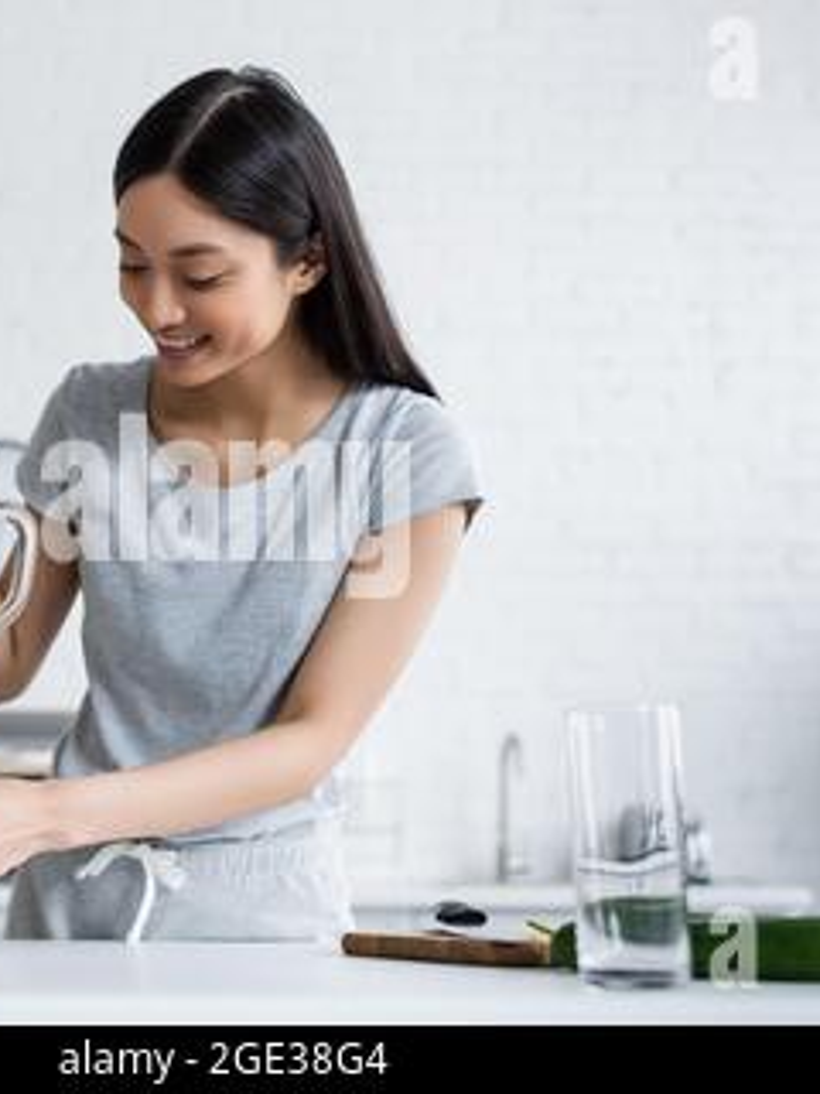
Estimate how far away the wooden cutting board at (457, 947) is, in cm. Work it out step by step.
Edge pixels: (341, 941), (549, 953)
Physical size ≈ 12.2 cm
Apparent size = √((549 - 341)² + (953 - 941)²) = 208 px
Focal length ≈ 1500 px
Depth = focal length · physical size / apparent size = 1500 · 12.2 / 208 = 88.0 cm
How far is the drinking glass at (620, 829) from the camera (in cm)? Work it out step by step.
Edge pixels: (620, 705), (636, 987)
Physical size ≈ 13.6 cm
Apparent size = √((636 - 620)² + (987 - 705)²) = 282 px
Depth = focal length · physical size / apparent size = 1500 · 13.6 / 282 = 72.3 cm
